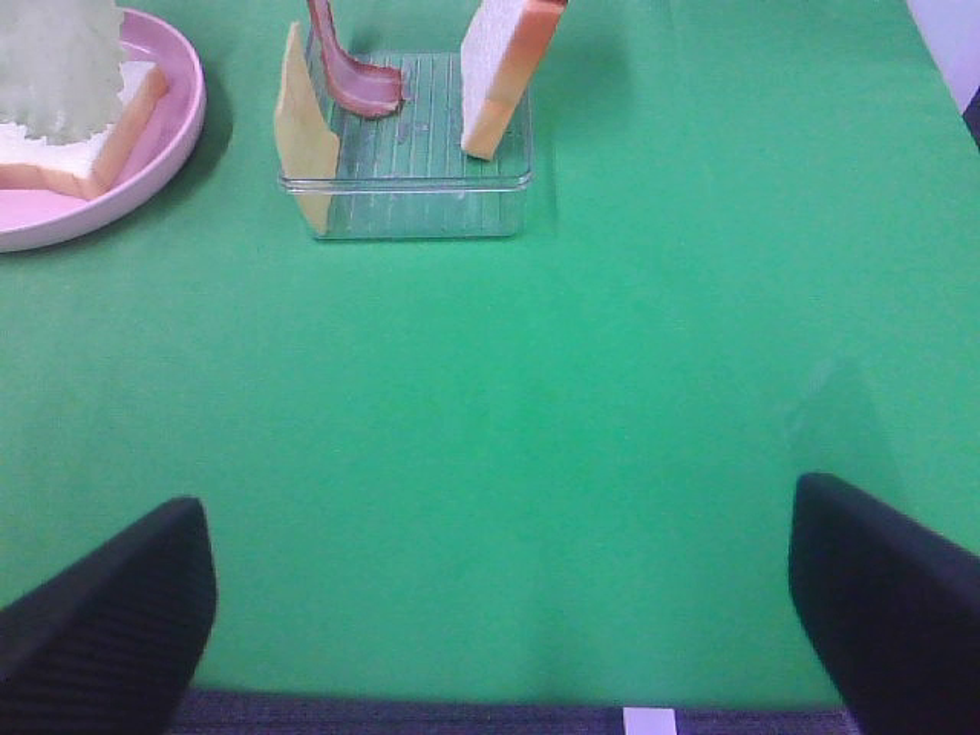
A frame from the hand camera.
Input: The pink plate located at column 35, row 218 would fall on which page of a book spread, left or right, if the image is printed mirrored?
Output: right
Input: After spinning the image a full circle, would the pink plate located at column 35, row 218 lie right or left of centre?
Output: left
